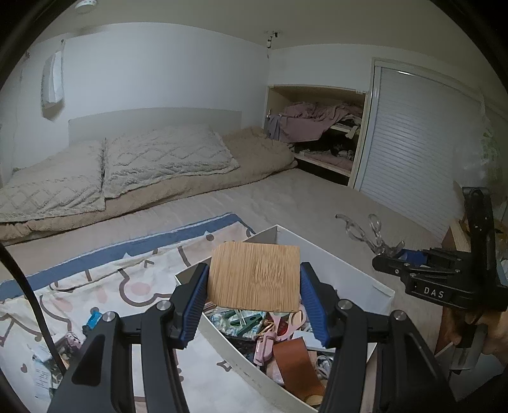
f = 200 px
the small wooden block width across (inches) ... 2.1
depth of the small wooden block (inches) ... 4.3
